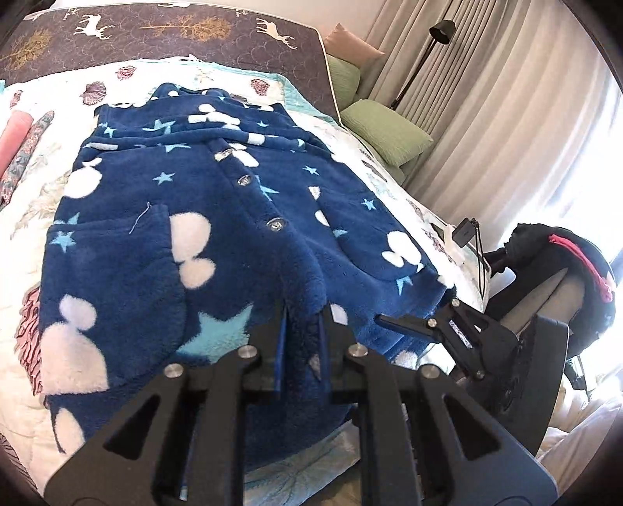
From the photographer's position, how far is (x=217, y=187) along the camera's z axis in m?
0.224

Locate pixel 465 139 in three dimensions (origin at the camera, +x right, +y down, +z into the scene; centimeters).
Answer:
(86.3, -56.8, 94.2)

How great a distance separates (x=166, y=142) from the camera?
10.32 inches

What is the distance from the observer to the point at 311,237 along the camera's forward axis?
0.229m

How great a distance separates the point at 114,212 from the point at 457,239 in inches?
25.17

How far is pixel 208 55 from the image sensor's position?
699 millimetres

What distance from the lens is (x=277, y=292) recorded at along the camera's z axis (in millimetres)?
156

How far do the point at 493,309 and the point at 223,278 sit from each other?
2.592 ft

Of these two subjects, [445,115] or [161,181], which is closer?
[161,181]

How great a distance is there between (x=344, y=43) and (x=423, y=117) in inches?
25.56

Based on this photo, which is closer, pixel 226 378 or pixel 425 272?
pixel 226 378

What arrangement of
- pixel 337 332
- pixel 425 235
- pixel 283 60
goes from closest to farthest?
pixel 337 332, pixel 425 235, pixel 283 60

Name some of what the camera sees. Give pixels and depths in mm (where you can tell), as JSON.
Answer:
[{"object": "bed", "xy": [35, 187]}, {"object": "blue garment", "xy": [218, 241], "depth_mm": 179}, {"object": "curtains", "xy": [506, 116]}]

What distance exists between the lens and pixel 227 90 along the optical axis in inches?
28.15

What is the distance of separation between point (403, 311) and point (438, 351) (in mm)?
76

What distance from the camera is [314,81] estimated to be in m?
1.011

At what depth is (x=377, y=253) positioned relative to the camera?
249mm

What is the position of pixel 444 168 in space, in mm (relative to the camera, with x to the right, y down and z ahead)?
(785, -432, 1095)
